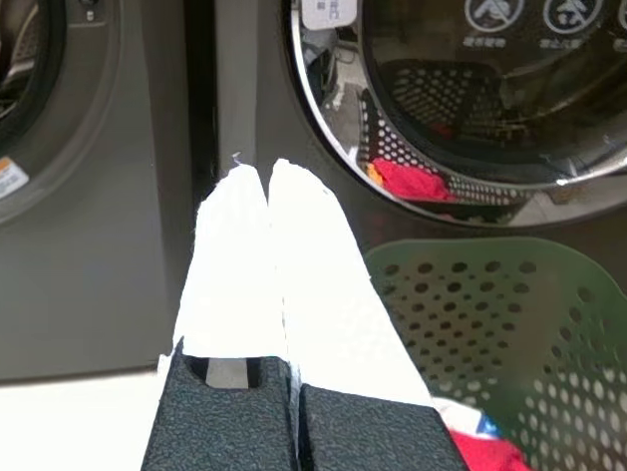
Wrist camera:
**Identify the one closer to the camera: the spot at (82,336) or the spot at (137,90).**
The spot at (137,90)

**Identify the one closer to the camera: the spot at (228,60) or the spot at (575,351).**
The spot at (228,60)

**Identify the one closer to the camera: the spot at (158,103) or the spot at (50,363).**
The spot at (158,103)

